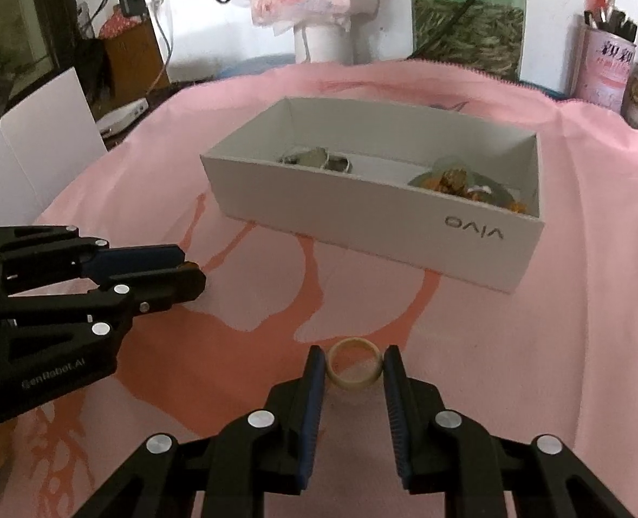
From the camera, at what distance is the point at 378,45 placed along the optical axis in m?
0.374

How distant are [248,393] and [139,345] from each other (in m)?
0.071

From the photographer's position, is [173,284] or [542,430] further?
[173,284]

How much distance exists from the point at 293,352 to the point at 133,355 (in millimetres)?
87

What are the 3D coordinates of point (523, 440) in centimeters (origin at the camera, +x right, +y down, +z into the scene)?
(7.6, 6.9, 9.5)

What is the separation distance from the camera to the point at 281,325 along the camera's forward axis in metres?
0.151

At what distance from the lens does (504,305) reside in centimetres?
13.8

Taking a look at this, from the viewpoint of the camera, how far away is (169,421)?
123 mm

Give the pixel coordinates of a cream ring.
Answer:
[354,384]

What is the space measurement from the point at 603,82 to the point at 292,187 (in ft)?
1.066

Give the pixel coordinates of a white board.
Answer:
(41, 137)

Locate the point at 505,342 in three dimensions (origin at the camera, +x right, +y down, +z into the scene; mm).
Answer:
(80, 36, 125)

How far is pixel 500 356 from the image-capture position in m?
0.121

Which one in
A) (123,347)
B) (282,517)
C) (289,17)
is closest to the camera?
(282,517)

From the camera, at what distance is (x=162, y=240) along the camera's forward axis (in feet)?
0.689

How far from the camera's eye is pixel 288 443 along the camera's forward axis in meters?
0.072

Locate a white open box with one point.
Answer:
(372,229)

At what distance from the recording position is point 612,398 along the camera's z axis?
0.299 feet

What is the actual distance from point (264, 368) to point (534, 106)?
32.5 centimetres

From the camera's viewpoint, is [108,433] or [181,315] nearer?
[108,433]
